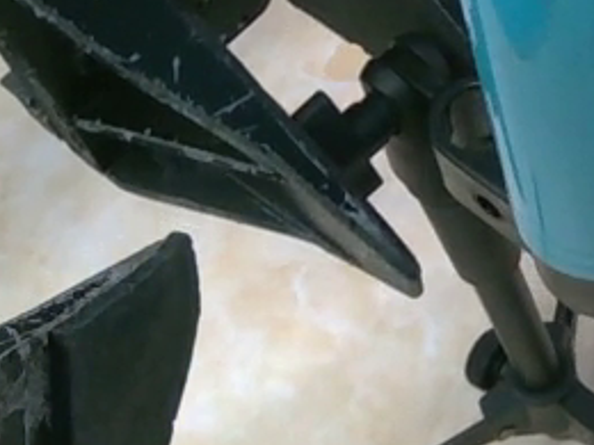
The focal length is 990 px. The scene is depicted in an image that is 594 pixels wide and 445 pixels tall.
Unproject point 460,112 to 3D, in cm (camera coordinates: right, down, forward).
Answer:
(3.3, -2.2, 19.6)

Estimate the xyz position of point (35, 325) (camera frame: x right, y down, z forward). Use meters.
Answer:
(-0.027, 0.011, 0.115)

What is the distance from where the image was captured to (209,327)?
1.448 feet

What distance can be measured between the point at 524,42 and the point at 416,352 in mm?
287

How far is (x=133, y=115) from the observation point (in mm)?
211

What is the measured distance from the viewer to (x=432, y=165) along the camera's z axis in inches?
8.33

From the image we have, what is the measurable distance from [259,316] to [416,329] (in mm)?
72

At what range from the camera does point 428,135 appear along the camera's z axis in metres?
0.201

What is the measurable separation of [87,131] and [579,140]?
0.404 ft

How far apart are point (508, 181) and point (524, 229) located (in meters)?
0.014

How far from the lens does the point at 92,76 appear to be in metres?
0.210

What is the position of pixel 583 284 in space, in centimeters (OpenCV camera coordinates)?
(4.9, 1.1, 16.7)

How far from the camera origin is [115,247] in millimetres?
491

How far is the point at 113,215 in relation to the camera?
502mm

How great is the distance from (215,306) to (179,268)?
0.991 feet

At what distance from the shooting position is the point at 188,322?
0.151 meters

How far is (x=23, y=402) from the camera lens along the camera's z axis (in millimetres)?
104
